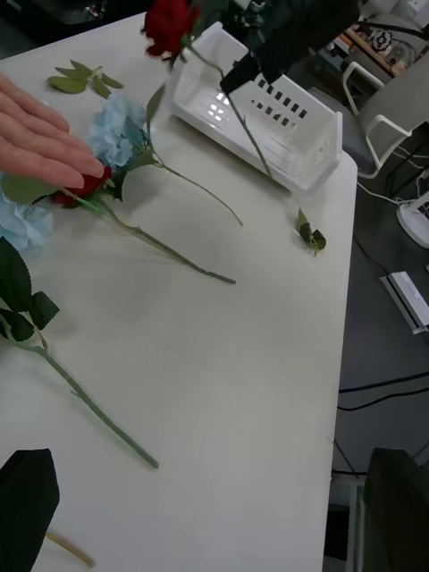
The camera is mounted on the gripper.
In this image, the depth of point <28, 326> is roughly 35.6 cm.
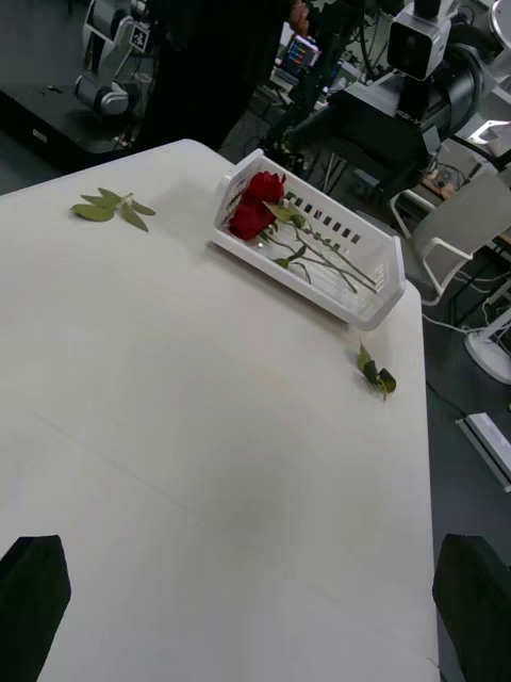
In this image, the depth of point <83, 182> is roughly 70.4 cm.
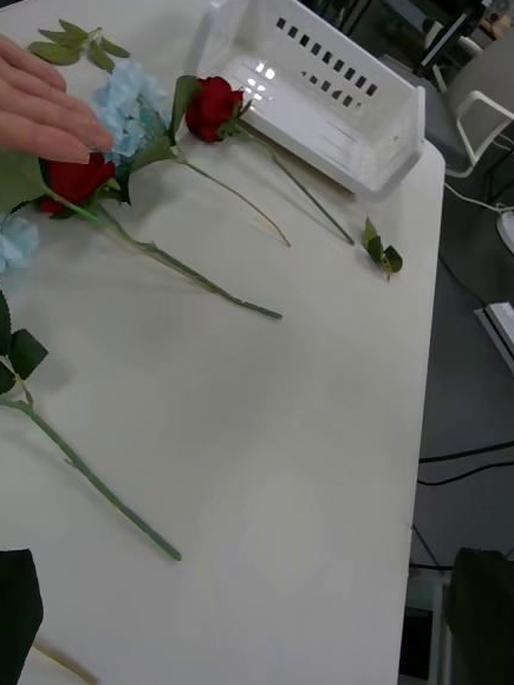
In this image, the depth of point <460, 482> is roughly 171.8 cm.
